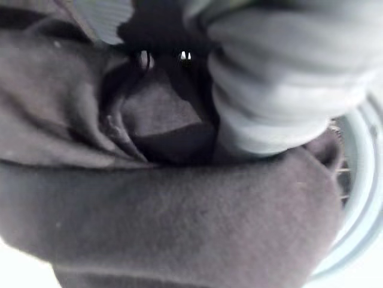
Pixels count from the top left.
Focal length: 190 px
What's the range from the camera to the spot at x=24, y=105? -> About 6.2 cm from the camera.
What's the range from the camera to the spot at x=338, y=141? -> About 7.2 cm from the camera.
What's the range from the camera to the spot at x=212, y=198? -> About 5.8 cm from the camera.
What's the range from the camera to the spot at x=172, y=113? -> About 7.3 cm from the camera.
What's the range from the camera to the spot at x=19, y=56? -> About 6.2 cm from the camera.
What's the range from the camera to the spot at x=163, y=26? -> About 6.8 cm from the camera.
